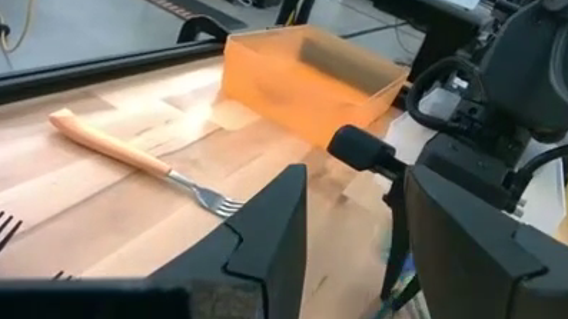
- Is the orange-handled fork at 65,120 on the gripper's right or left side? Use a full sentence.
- From the hand's current position, the orange-handled fork at 65,120 is to the left.
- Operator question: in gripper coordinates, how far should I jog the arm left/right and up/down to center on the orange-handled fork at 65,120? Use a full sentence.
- The sideways and vertical offset from the gripper's axis to the orange-handled fork at 65,120 is 0.218 m to the left and 0.088 m down.
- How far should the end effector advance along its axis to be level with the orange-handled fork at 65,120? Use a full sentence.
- In the gripper's forward direction, the gap from the tips to the orange-handled fork at 65,120 measures 0.255 m.
